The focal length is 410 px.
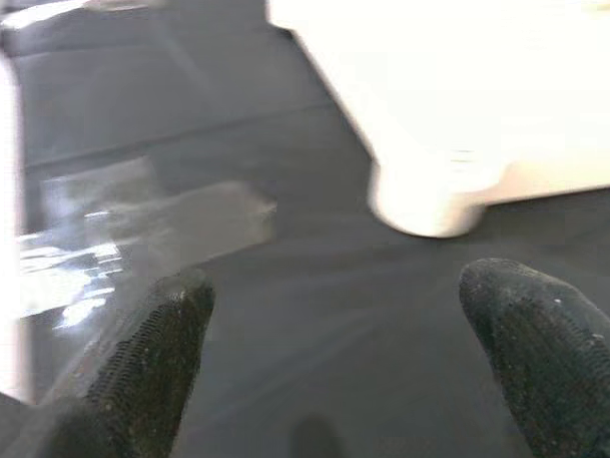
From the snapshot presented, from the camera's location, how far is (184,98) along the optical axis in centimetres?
31.9

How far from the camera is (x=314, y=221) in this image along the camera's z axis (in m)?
0.239

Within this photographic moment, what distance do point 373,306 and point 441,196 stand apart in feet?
0.222

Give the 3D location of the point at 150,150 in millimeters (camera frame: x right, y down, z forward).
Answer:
(-104, -52, 280)

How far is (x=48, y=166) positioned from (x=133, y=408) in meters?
0.240

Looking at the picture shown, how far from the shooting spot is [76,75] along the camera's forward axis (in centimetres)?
33.6

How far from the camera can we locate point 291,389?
16.4 centimetres

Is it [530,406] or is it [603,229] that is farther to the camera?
[603,229]

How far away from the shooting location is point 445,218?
0.223 metres

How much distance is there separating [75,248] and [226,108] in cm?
15.1

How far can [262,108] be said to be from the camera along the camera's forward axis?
0.315 meters

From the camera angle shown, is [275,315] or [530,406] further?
[275,315]

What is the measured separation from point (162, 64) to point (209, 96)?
0.227 feet

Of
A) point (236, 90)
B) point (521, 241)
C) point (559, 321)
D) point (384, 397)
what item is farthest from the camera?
point (236, 90)

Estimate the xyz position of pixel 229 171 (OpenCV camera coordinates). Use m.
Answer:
(-0.050, -0.037, 0.271)

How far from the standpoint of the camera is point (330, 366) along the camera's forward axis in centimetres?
17.2

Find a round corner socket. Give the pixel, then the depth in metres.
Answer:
[429,203], 0.220 metres

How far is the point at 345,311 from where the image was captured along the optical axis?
193mm
